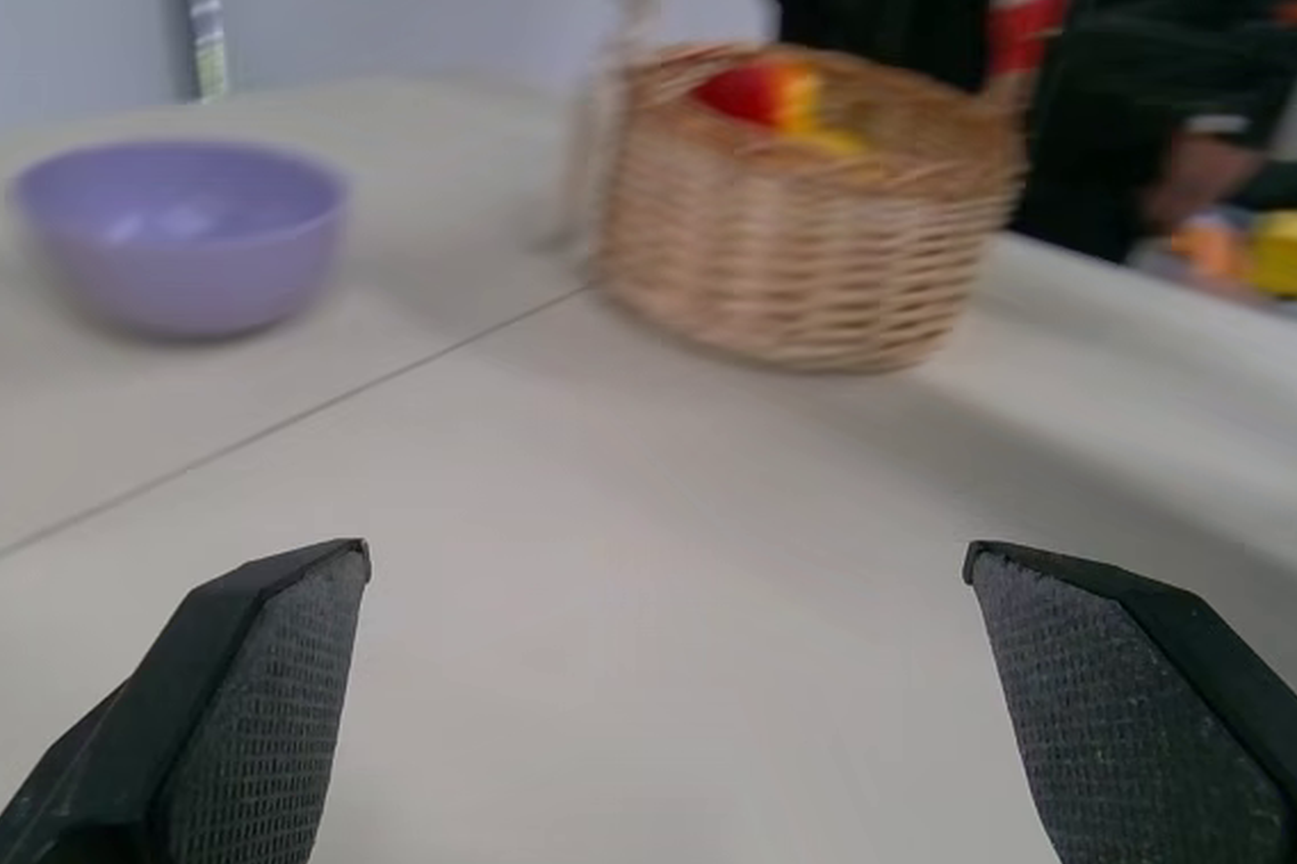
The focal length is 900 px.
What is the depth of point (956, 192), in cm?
37.9
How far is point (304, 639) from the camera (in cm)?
8.4
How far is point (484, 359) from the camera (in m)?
0.389
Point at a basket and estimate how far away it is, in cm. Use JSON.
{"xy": [808, 231], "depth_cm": 37.3}
